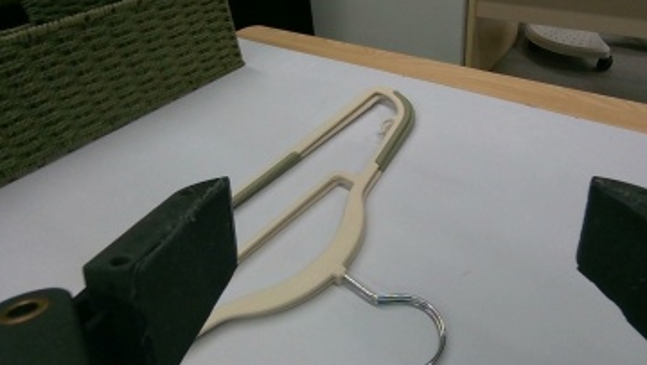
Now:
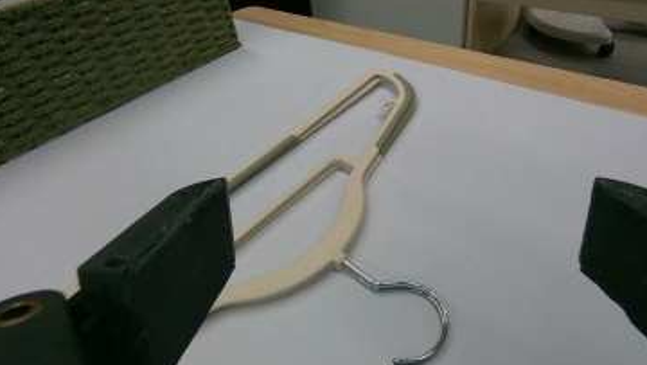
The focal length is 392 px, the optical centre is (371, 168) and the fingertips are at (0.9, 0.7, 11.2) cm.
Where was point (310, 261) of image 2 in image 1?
[311, 275]
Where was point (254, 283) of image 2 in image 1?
[256, 297]
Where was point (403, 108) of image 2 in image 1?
[402, 125]
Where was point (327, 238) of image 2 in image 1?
[328, 252]
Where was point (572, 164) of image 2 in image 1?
[566, 179]
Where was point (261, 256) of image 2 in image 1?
[263, 270]
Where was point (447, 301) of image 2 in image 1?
[444, 313]
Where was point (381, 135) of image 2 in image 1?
[381, 152]
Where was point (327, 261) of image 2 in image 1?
[328, 275]
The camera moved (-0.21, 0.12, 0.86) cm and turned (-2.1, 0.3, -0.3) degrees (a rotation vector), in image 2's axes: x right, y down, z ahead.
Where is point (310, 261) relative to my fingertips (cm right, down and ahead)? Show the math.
Match in image 1: (311, 275)
Lens distortion: small
Corrected for the turn = (311, 275) rotated by (2.1, -0.3, 0.3) degrees = (309, 259)
Shift in y = 259 - 261 = -2 px, too small to triangulate
Depth ≈ 24.7 cm
Right of the camera = (x - centre x) × depth / focal length = (310 - 371) × 24.7 / 392 = -3.8 cm
Down from the camera = (y - centre y) × depth / focal length = (261 - 168) × 24.7 / 392 = 5.9 cm
From the fingertips = (right, down, depth) - fingertips = (-3.8, 5.9, 24.7) - (0.9, 0.7, 11.2) = (-4.7, 5.2, 13.5) cm
If I closed now, would that point be between the fingertips? no
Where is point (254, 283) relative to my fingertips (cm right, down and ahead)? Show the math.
Match in image 1: (256, 297)
Lens distortion: small
Corrected for the turn = (256, 297) rotated by (2.1, -0.3, 0.3) degrees = (254, 281)
Shift in y = 281 - 283 = -2 px, too small to triangulate
Depth ≈ 24.1 cm
Right of the camera = (x - centre x) × depth / focal length = (254 - 371) × 24.1 / 392 = -7.2 cm
Down from the camera = (y - centre y) × depth / focal length = (283 - 168) × 24.1 / 392 = 7.1 cm
From the fingertips = (right, down, depth) - fingertips = (-7.2, 7.1, 24.1) - (0.9, 0.7, 11.2) = (-8.1, 6.4, 12.9) cm
If I closed now, would that point be between the fingertips? no
